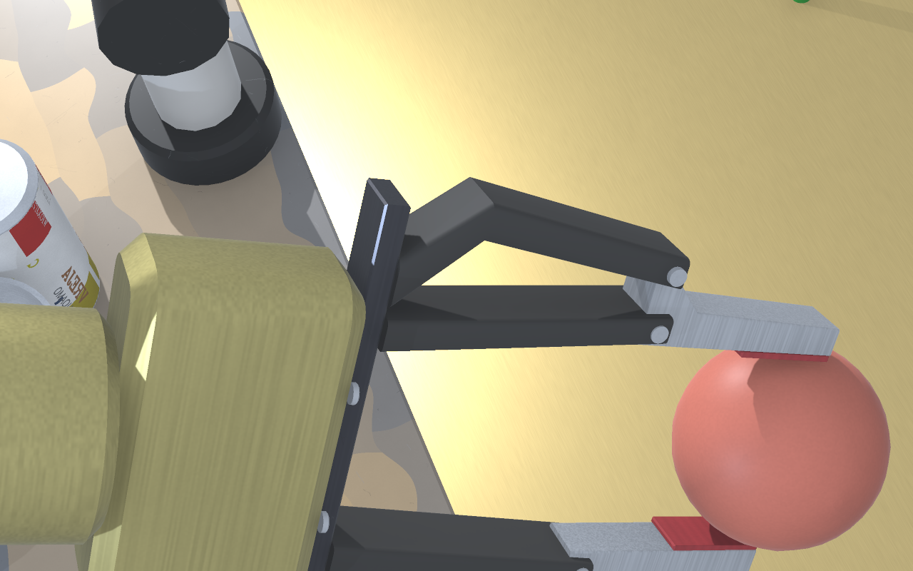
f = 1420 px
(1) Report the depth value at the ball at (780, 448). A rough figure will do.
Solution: around 14 in
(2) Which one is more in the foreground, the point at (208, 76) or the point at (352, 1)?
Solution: the point at (208, 76)
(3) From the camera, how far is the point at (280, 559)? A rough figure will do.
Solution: around 13 in
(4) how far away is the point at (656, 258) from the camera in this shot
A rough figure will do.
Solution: around 13 in
